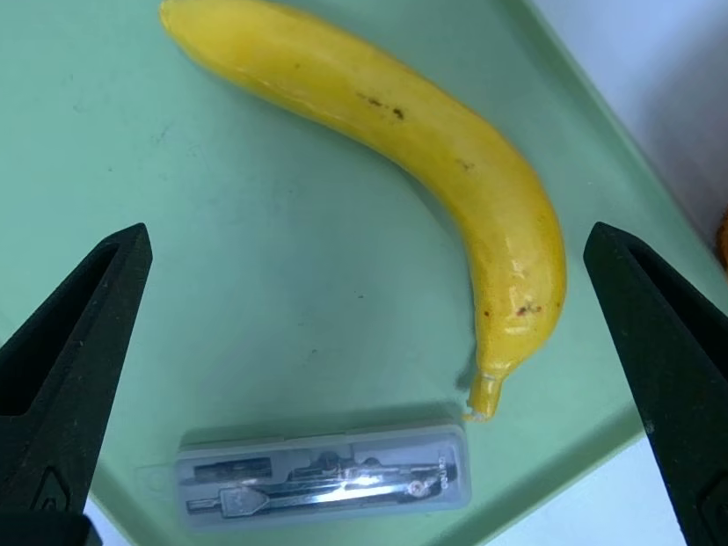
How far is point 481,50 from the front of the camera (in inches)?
9.21

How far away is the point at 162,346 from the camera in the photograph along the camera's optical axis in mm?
243

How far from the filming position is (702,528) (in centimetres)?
8.4

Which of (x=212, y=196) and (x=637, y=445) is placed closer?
(x=212, y=196)

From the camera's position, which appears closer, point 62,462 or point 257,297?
point 62,462

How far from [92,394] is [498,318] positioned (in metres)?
0.163

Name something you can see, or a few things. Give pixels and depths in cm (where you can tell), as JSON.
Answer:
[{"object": "flat clear case", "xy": [322, 478]}, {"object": "yellow banana", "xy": [390, 121], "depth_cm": 19.7}]

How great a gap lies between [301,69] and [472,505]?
199 mm

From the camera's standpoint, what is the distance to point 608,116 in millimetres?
234

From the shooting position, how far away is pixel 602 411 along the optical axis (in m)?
0.259

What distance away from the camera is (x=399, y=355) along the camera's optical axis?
0.818 ft

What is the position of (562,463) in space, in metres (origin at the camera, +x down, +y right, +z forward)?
(0.084, 0.086, 0.259)

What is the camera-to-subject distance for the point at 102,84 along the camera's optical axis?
0.744ft

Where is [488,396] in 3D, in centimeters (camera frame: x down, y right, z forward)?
(4.9, 4.9, 23.1)

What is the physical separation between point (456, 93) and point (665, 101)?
0.086 meters

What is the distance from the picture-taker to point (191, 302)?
24.1 centimetres

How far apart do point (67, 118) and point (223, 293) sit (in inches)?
3.87

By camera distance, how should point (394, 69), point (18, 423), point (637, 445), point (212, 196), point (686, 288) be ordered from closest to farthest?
1. point (18, 423)
2. point (686, 288)
3. point (394, 69)
4. point (212, 196)
5. point (637, 445)
